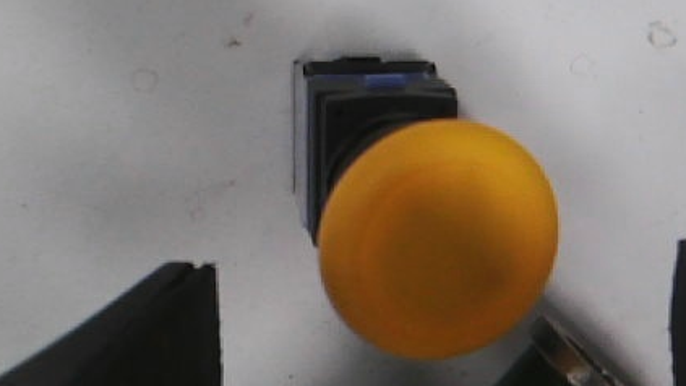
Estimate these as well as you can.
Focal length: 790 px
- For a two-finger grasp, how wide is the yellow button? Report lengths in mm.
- approximately 38mm
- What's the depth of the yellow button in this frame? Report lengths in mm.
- approximately 121mm
